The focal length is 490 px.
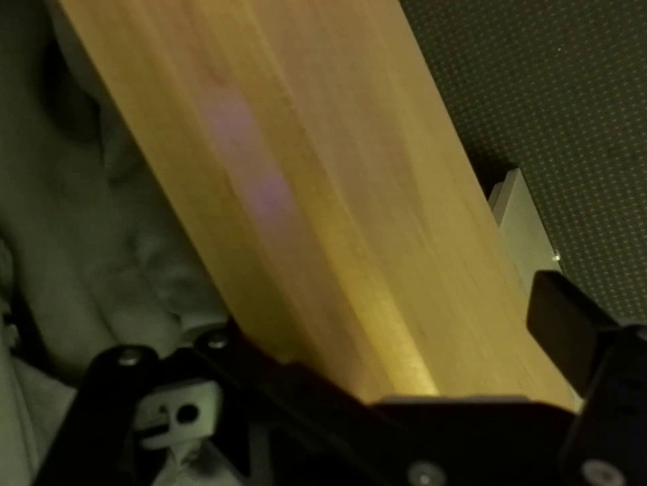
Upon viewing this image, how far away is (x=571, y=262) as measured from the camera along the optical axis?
151.5 cm

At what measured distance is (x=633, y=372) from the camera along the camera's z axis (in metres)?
0.10

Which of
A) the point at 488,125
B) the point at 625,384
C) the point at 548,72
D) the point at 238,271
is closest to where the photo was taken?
the point at 625,384

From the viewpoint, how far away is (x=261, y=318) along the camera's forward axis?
11.9 cm

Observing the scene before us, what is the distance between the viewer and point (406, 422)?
90 millimetres

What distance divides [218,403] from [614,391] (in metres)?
0.08

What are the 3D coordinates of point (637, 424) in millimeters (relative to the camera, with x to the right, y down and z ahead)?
(52, 30, 83)

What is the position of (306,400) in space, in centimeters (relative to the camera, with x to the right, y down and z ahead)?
(-0.3, 2.8, 8.8)

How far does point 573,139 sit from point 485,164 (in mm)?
238

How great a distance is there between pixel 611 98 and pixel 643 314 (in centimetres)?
63.9

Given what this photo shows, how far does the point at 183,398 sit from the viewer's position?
111 millimetres

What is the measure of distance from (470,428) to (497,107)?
1487mm

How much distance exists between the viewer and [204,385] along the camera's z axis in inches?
4.30

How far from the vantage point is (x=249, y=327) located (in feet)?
0.40

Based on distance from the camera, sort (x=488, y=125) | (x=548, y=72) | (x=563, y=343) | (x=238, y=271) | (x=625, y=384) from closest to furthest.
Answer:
(x=625, y=384), (x=238, y=271), (x=563, y=343), (x=548, y=72), (x=488, y=125)

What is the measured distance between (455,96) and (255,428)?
1507mm

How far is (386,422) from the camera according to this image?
82 millimetres

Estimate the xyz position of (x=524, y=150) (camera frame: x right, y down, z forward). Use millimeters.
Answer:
(581, -266, 1450)

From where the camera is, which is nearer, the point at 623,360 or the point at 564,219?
the point at 623,360

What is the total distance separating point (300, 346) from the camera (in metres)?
0.12

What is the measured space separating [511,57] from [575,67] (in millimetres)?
161

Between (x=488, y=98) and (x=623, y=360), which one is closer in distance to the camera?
(x=623, y=360)

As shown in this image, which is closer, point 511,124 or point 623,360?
point 623,360
